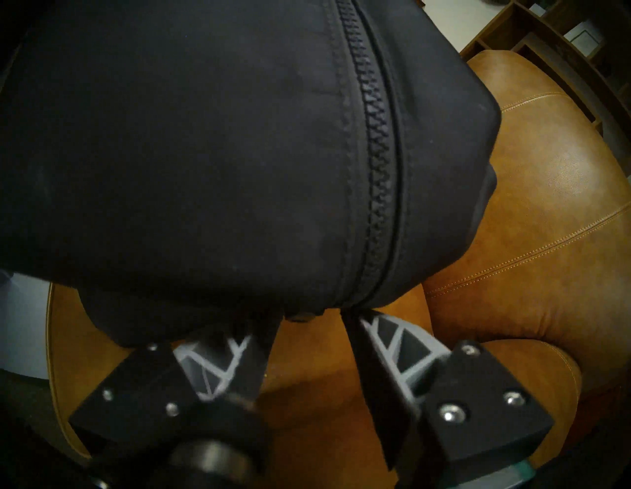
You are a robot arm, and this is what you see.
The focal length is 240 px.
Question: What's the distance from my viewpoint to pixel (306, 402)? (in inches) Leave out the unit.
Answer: 9

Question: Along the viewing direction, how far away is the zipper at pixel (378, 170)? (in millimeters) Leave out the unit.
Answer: 60

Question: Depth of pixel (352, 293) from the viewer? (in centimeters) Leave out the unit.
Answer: 8

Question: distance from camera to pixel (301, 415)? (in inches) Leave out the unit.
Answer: 9

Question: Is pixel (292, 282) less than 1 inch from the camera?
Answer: No.

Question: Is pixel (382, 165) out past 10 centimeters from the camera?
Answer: No.

